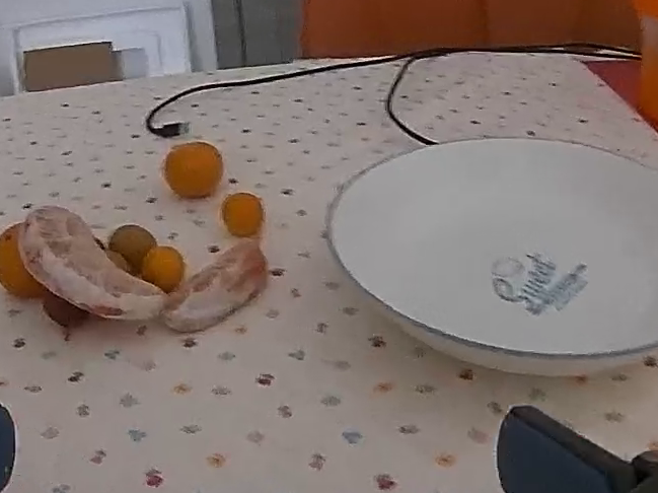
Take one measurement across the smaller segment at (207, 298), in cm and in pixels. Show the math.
Actual size: about 6.2 cm
Endpoints: (170, 328), (264, 254)
Size in the image = sqrt((264 - 170)^2 + (328 - 254)^2) = 120 px
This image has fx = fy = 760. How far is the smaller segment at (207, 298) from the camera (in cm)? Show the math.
Distance = focal length * actual size / size in the image = 760 * 6.2 / 120 = 39.3 cm
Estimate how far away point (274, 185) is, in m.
0.498
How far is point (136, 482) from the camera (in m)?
0.285
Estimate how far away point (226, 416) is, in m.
0.314
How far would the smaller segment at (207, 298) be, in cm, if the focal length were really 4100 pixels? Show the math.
Distance = focal length * actual size / size in the image = 4100 * 6.2 / 120 = 211.8 cm
